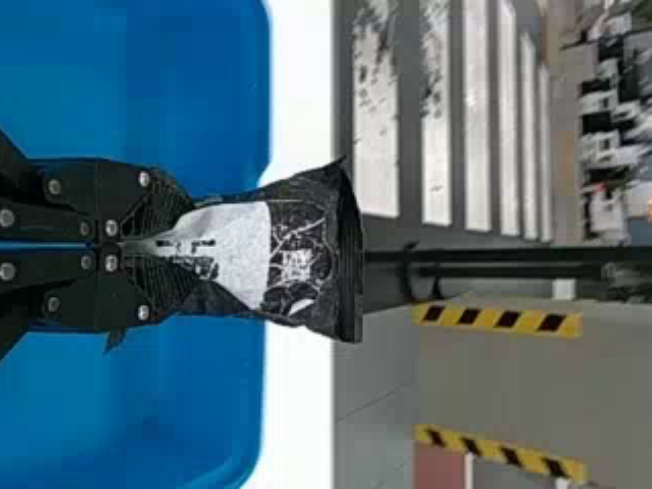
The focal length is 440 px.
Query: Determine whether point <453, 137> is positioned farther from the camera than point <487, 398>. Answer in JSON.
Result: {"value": true}
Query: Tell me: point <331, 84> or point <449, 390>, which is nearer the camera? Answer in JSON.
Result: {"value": "point <331, 84>"}
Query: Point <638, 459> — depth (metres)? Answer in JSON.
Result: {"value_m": 1.73}
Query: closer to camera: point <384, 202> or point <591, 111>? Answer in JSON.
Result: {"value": "point <384, 202>"}
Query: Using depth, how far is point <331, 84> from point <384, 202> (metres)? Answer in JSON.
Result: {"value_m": 1.65}
